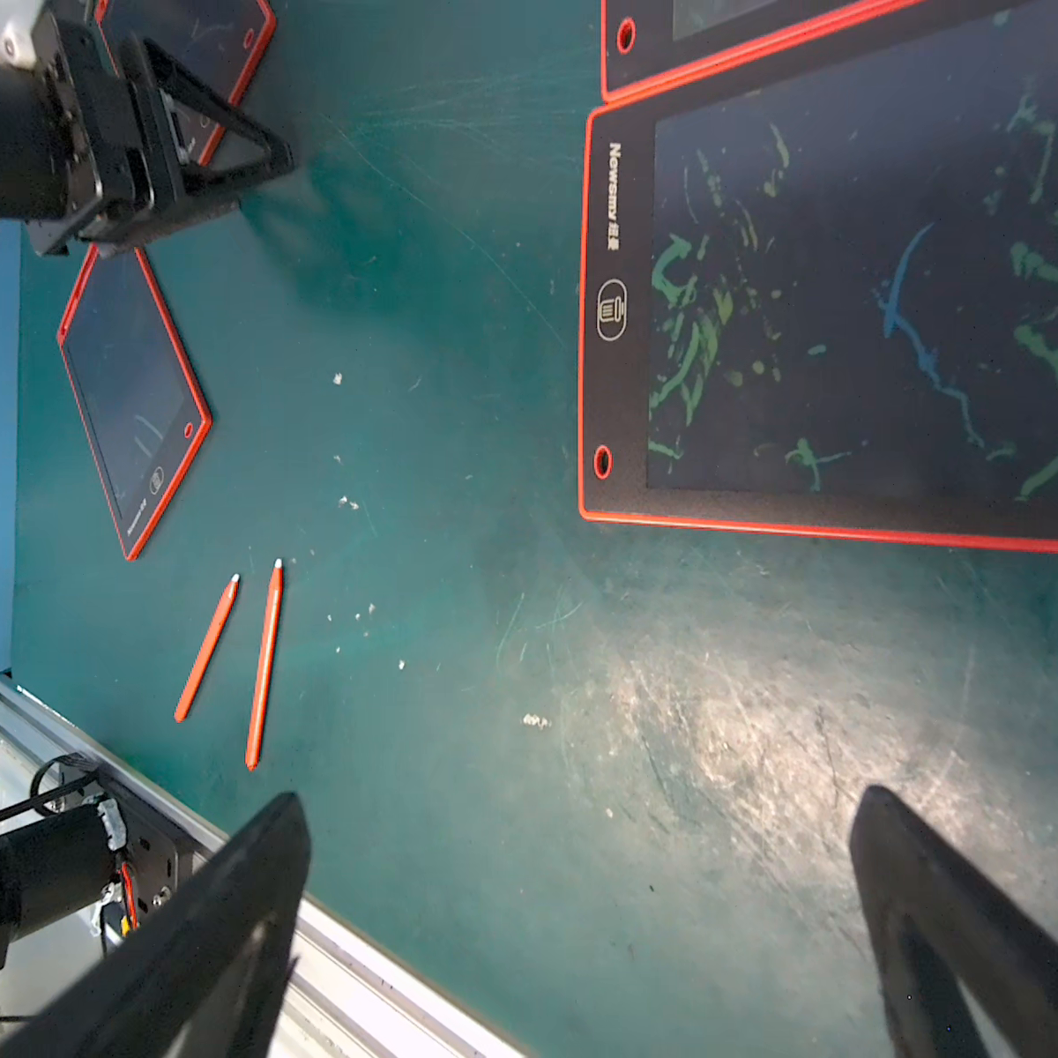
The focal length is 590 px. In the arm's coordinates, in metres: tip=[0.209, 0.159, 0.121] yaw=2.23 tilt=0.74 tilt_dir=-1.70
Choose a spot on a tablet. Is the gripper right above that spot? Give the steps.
Tablet: pixel (998, 266)
Going straight down, the gripper lands at: (777, 684)
Gap right in the picture ≈ 0.059 m
Gap up in the picture ≈ 0.112 m
Picture right, in the arm's axes = (cos(yaw), sin(yaw)) = (cos(2.23), sin(2.23)) = (-0.612, 0.790)
Picture up, in the arm's axes = (-sin(yaw), cos(yaw)) = (-0.790, -0.612)
Move = gap right × picture right + gap up × picture up = 0.059 × (-0.612, 0.790) + 0.112 × (-0.790, -0.612) = (-0.125, -0.022) m
Target = tip + move = (0.209, 0.159) + (-0.125, -0.022) = (0.084, 0.137) m
Distance to move = √((-0.125)² + (-0.022)²) = 0.127 m
Lined up (within 0.02 m)? 0.127 ≥ 0.02, so no
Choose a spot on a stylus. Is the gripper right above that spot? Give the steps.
Stylus: pixel (222, 611)
Going straight down, the gripper lands at: (777, 684)
Gap right in the picture ≈ -0.331 m
Gap up in the picture ≈ -0.006 m, after correcting for the viewing angle (in raw pixels, the point is above the landing spot)
Picture right, in the arm's axes = (cos(yaw), sin(yaw)) = (cos(2.23), sin(2.23)) = (-0.612, 0.790)
Picture up, in the arm's axes = (-sin(yaw), cos(yaw)) = (-0.790, -0.612)
Move = gap right × picture right + gap up × picture up = -0.331 × (-0.612, 0.790) + (-0.006) × (-0.790, -0.612) = (0.207, -0.258) m
Target = tip + move = (0.209, 0.159) + (0.207, -0.258) = (0.416, -0.099) m
Distance to move = √(0.207² + (-0.258)²) = 0.331 m
Lined up (within 0.02 m)? 0.331 ≥ 0.02, so no
